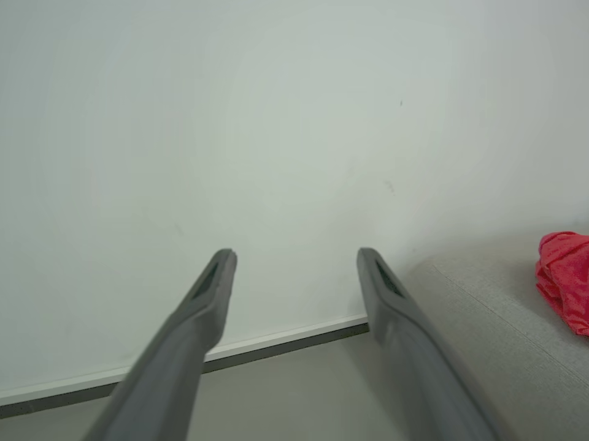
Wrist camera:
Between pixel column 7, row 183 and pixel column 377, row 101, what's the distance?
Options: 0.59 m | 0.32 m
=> 0.59 m
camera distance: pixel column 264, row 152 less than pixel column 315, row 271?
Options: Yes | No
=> Yes
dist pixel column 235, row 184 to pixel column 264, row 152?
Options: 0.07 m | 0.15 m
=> 0.07 m
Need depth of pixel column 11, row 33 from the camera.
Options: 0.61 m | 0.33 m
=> 0.33 m
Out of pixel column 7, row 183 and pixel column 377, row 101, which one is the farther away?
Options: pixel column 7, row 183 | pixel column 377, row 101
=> pixel column 377, row 101
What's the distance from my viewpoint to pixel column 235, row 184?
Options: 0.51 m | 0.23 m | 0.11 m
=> 0.51 m
